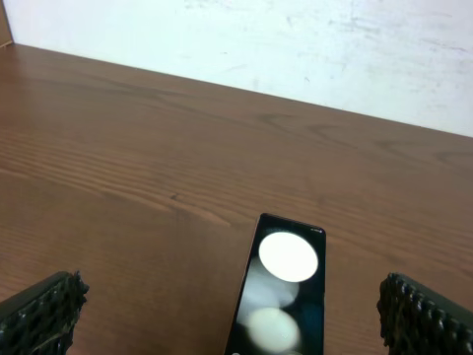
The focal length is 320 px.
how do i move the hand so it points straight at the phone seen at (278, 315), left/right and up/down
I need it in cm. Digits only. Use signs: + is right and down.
(3.5, 13.4)
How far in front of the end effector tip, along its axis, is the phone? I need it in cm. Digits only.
10.6
